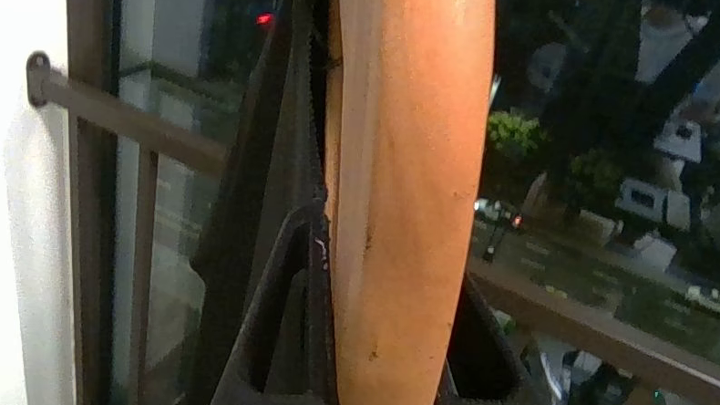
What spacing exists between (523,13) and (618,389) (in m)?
0.390

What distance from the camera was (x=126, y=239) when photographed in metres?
0.954

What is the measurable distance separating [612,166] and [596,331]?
0.154 m

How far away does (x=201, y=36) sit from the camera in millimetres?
759

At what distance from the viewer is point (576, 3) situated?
54.8 centimetres

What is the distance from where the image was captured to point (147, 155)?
2.549 ft

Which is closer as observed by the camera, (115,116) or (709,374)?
(709,374)

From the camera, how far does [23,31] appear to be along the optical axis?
76.2 cm

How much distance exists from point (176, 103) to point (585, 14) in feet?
1.682

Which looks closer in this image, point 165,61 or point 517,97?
point 517,97

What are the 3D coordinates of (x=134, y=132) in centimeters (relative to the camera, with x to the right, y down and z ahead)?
(-28.2, -8.7, 72.7)

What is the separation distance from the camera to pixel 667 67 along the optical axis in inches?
21.28

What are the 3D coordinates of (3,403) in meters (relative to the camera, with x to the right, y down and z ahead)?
(-0.709, 0.397, 1.097)

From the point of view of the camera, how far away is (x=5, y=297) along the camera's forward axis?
965 mm

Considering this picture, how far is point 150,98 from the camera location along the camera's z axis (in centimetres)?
81.8

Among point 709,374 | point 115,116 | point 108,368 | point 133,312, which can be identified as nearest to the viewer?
point 709,374

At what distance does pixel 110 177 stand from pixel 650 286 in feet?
2.459

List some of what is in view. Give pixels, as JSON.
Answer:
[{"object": "wooden hanger", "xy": [410, 137]}]
